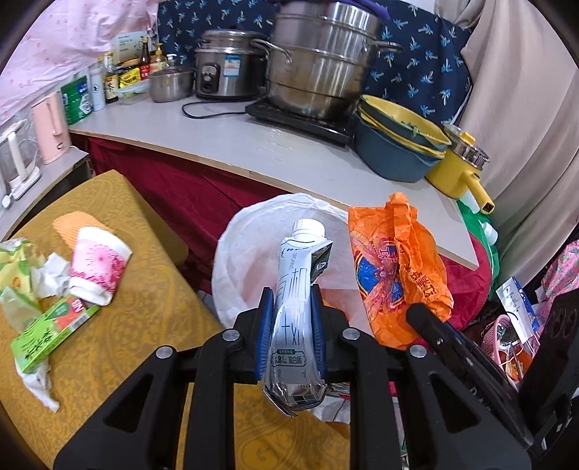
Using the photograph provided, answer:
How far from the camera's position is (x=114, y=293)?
214 millimetres

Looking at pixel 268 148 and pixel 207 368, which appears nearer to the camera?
pixel 207 368

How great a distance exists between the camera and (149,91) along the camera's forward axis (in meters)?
0.57

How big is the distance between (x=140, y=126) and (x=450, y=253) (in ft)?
2.62

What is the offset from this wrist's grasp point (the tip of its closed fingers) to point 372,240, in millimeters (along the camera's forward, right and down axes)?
(81, 83, -28)

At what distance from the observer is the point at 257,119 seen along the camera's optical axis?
54.9 centimetres

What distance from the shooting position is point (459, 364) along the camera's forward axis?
81mm

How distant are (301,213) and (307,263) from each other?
0.24m

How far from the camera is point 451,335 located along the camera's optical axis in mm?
108

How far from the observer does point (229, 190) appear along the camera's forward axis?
0.55m

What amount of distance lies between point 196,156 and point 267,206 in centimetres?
19.5

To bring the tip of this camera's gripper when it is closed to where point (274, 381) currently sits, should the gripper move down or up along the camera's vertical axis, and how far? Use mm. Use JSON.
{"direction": "down", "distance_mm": 35}

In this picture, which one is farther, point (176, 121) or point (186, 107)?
point (186, 107)

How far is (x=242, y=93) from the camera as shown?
62.3 centimetres

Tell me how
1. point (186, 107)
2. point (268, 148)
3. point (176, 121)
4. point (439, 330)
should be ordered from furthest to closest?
point (186, 107) → point (176, 121) → point (268, 148) → point (439, 330)

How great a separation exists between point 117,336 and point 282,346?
0.747 feet

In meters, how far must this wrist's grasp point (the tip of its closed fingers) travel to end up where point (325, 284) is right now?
0.34

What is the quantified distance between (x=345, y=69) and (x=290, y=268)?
0.49 meters

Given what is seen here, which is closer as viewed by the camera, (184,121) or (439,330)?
(439,330)

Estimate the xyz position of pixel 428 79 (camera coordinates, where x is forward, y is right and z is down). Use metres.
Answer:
(0.501, 0.463, -0.521)

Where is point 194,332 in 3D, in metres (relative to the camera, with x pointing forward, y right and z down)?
(0.213, -0.106, 0.108)

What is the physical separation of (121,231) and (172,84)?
60.7 centimetres

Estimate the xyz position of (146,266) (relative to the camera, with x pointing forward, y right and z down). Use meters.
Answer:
(0.252, -0.193, 0.043)

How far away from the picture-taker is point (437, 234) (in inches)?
14.45

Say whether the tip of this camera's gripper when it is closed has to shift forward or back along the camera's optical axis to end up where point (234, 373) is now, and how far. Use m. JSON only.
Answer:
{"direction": "back", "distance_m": 0.064}

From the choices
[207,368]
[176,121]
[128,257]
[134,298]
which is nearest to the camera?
[207,368]

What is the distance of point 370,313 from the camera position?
170 millimetres
